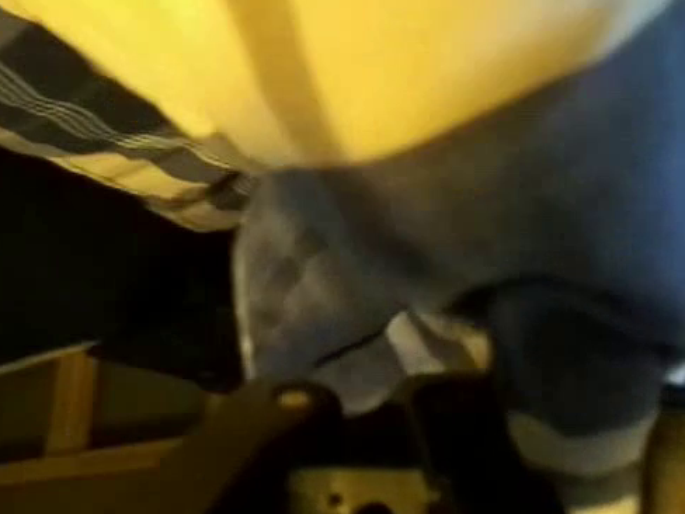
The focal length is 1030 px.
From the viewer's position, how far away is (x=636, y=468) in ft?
0.396

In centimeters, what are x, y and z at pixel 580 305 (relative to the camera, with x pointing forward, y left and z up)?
(12.3, -2.8, -0.6)

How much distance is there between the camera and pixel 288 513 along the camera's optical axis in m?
0.104

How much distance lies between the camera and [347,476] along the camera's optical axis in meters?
0.116

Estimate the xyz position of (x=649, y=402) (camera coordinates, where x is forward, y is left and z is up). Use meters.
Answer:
(0.120, -0.036, -0.017)

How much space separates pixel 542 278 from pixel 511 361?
0.012 meters

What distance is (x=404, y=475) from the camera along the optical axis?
0.118 m

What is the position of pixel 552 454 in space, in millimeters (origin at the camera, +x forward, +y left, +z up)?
(114, -23, -22)

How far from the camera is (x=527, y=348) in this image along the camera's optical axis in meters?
0.122

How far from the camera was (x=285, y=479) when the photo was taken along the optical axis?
0.379ft

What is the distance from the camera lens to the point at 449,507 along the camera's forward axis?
102 millimetres

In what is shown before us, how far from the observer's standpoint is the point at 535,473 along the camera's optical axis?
10.6 cm

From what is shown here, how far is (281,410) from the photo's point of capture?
122 millimetres
